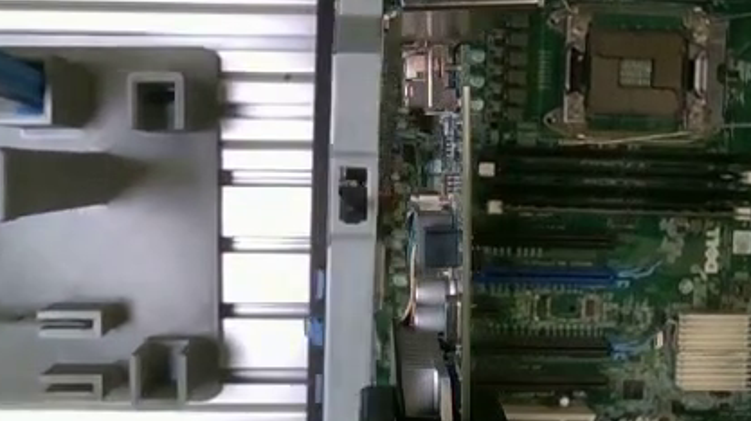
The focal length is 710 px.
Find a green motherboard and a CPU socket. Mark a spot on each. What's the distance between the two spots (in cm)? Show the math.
Green motherboard: pixel (670, 123), depth: about 39.7 cm
CPU socket: pixel (642, 71), depth: about 39.6 cm
Gap in the image plane: about 3.4 cm
Depth gap = 39.7 - 39.6 = 0.1 cm
Distance = sqrt(gap in the image plane^2 + depth gap^2) = sqrt(3.4^2 + 0.1^2) = 3.4 cm
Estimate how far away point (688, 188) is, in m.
0.396
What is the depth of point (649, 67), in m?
0.397
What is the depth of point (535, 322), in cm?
40.3
